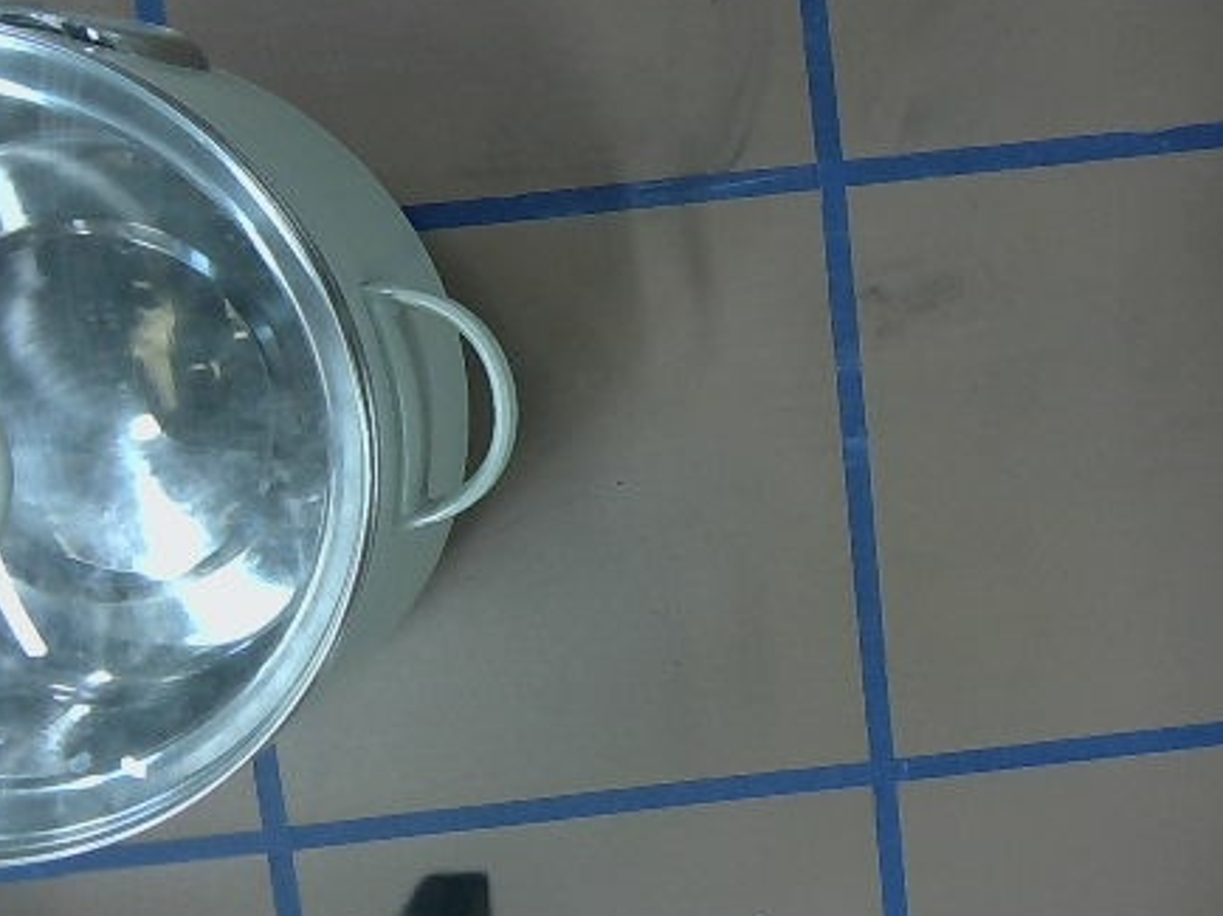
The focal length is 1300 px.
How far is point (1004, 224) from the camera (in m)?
0.495
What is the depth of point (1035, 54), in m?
0.487
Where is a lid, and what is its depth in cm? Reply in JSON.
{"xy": [119, 412], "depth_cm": 45.4}
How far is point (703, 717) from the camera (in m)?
0.518
